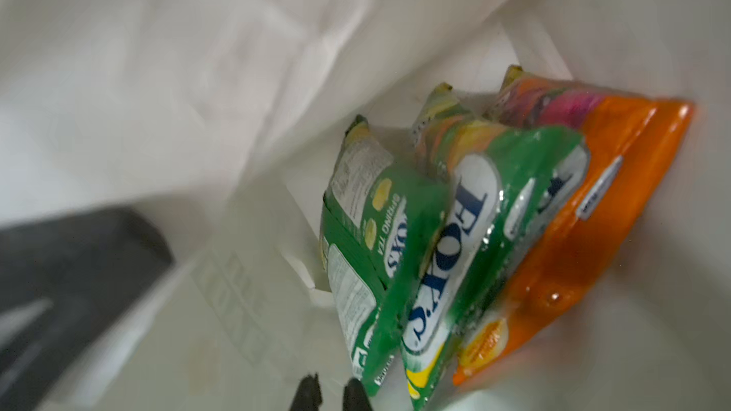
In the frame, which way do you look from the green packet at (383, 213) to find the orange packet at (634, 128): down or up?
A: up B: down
A

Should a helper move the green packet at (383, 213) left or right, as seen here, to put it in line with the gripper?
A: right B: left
B

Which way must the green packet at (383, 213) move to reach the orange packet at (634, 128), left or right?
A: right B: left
A

